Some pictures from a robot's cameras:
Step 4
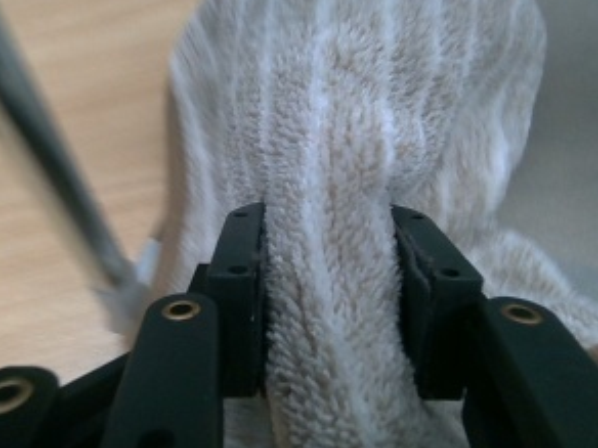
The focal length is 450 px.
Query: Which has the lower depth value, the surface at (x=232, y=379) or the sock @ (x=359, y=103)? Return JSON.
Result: {"value": "surface at (x=232, y=379)"}
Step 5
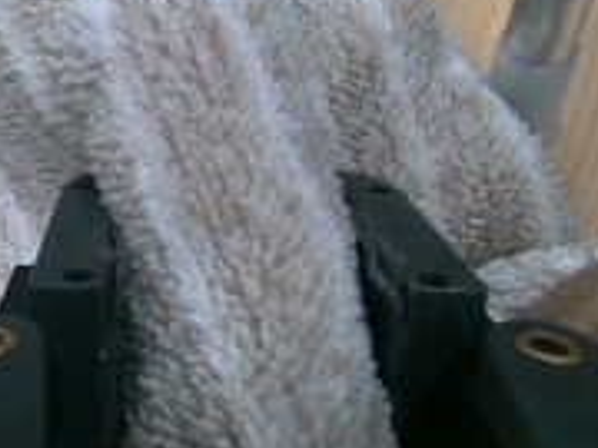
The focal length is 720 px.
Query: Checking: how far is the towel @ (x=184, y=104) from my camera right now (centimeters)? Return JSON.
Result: {"value_cm": 9.0}
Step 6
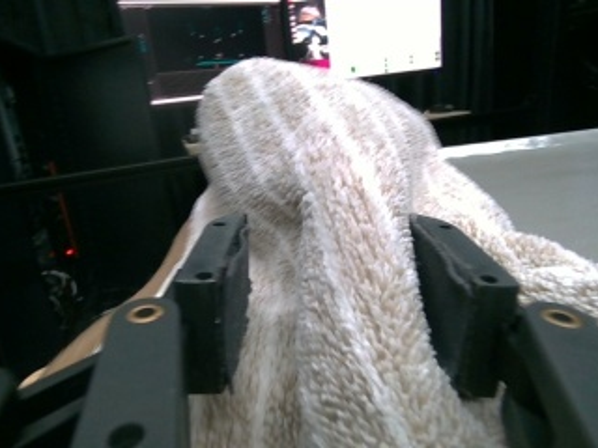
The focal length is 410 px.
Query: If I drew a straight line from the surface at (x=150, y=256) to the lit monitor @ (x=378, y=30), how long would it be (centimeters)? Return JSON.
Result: {"value_cm": 127.4}
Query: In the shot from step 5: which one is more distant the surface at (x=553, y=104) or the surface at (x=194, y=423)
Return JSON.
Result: {"value": "surface at (x=553, y=104)"}
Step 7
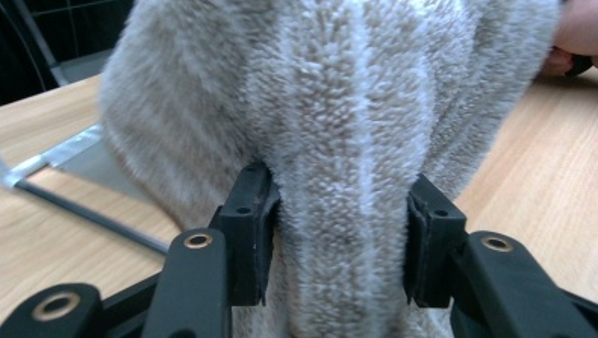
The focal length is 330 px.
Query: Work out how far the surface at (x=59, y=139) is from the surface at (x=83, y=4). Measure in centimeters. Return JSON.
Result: {"value_cm": 155.5}
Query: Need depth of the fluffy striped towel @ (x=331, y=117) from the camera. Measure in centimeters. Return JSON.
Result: {"value_cm": 7.9}
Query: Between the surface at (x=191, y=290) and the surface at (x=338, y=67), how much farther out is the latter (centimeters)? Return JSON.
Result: {"value_cm": 2.1}
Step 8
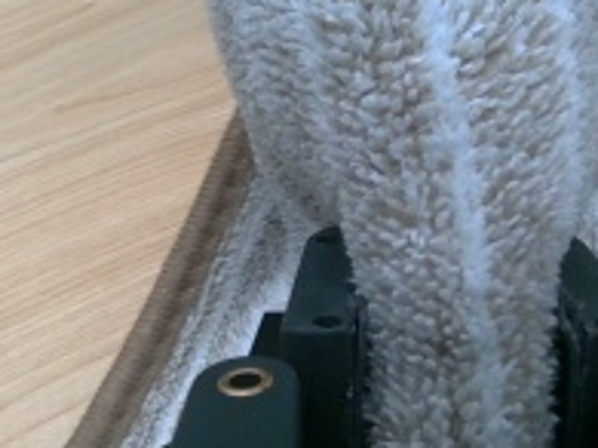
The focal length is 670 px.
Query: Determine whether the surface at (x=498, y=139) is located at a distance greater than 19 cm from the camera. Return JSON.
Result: {"value": false}
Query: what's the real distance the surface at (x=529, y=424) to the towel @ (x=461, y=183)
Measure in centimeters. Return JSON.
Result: {"value_cm": 3.1}
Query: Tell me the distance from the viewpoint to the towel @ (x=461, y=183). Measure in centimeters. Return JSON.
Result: {"value_cm": 7.8}
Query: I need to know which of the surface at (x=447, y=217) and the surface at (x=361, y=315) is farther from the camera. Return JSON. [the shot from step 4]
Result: {"value": "surface at (x=447, y=217)"}
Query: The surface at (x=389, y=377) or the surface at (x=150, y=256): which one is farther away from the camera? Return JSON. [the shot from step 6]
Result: {"value": "surface at (x=150, y=256)"}
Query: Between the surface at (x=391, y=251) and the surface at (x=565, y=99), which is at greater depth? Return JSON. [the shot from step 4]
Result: {"value": "surface at (x=565, y=99)"}
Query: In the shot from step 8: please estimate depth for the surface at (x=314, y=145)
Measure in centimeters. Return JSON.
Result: {"value_cm": 9.0}
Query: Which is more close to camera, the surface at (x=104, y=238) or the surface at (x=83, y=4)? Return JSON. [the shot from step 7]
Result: {"value": "surface at (x=104, y=238)"}
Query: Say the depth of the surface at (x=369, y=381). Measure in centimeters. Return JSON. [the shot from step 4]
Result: {"value_cm": 7.5}
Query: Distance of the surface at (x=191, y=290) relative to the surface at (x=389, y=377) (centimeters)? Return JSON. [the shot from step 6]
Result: {"value_cm": 4.2}
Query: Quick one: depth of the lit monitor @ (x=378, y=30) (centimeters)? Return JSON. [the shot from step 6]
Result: {"value_cm": 160.6}
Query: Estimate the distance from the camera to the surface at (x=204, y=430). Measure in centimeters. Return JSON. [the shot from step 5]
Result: {"value_cm": 7.4}
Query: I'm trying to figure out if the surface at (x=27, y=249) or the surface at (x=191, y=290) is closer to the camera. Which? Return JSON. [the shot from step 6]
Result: {"value": "surface at (x=191, y=290)"}
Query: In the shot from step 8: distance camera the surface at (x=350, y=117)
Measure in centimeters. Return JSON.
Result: {"value_cm": 8.2}
